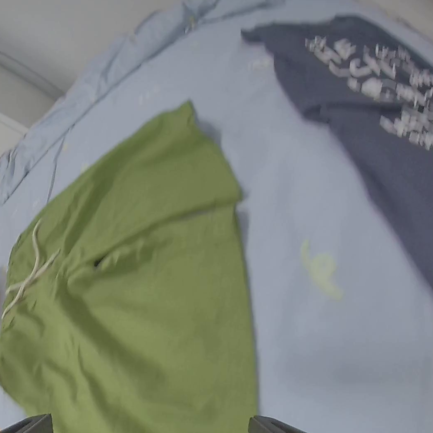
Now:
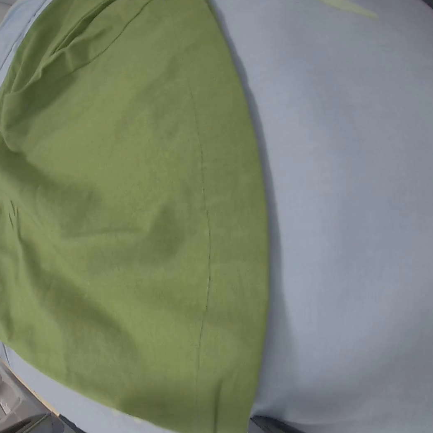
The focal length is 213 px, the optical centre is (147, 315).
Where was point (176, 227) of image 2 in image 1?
[216, 413]
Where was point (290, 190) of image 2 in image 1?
[267, 406]
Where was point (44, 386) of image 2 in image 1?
out of view
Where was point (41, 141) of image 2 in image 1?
[107, 305]
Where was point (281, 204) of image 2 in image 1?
[262, 410]
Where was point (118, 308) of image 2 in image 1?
out of view
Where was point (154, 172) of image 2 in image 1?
[206, 382]
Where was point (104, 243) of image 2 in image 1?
[171, 408]
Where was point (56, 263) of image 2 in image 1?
[124, 404]
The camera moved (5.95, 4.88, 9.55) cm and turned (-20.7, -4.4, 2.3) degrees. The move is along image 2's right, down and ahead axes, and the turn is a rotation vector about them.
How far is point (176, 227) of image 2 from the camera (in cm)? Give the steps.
Match in image 1: (216, 413)
Lens distortion: too large to triangulate
Depth: about 7.5 cm
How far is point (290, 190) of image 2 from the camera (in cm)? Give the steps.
Match in image 1: (267, 406)
Lens distortion: too large to triangulate
Depth: about 5.0 cm
